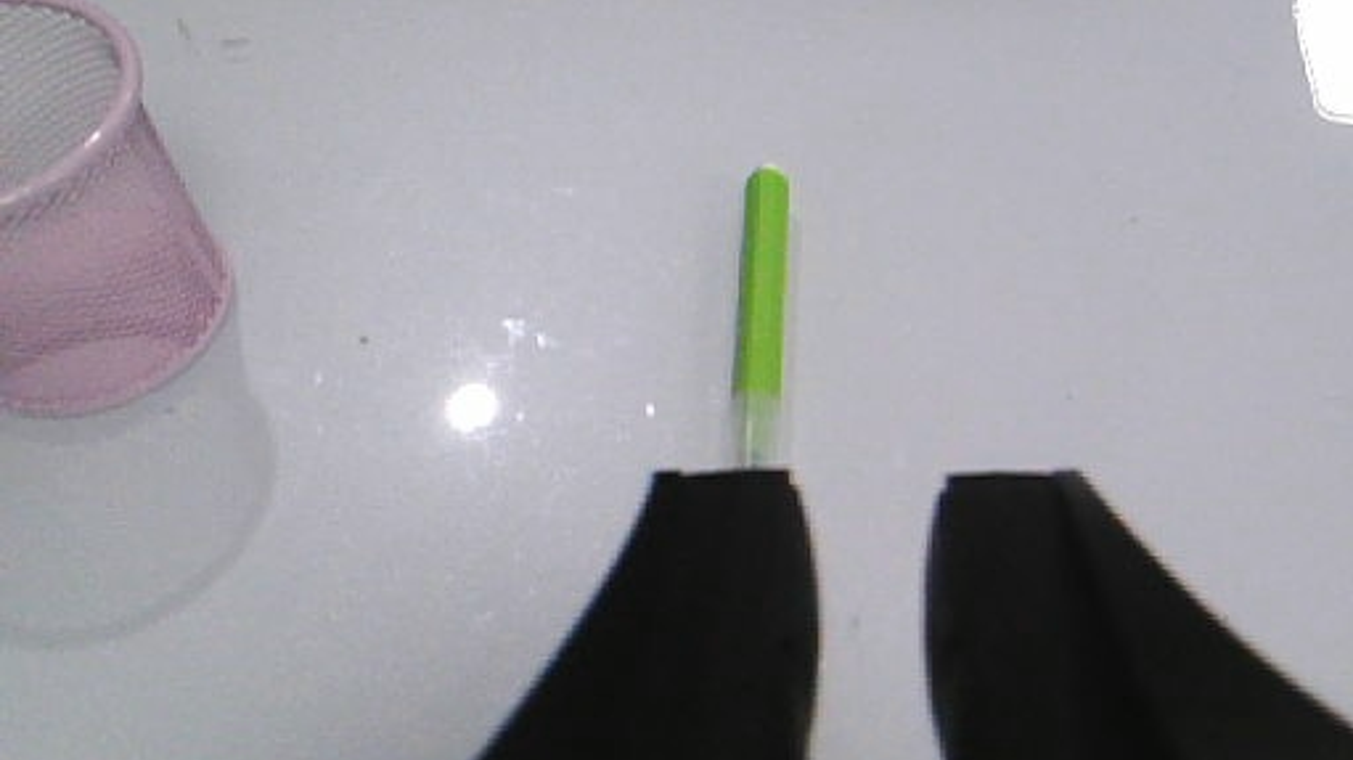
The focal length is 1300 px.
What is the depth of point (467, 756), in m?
0.35
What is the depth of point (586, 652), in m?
0.09
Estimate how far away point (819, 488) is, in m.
0.40
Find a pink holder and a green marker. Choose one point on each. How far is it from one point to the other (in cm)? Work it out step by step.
Pink holder: at (115, 276), depth ≈ 37.5 cm
Green marker: at (755, 382), depth ≈ 41.3 cm
Difference in the image plane ≈ 18.3 cm
Depth difference = 41.3 - 37.5 = 3.8 cm
Straight-line distance = sqrt(difference in the image plane^2 + depth difference^2) = sqrt(18.3^2 + 3.8^2) = 18.7 cm
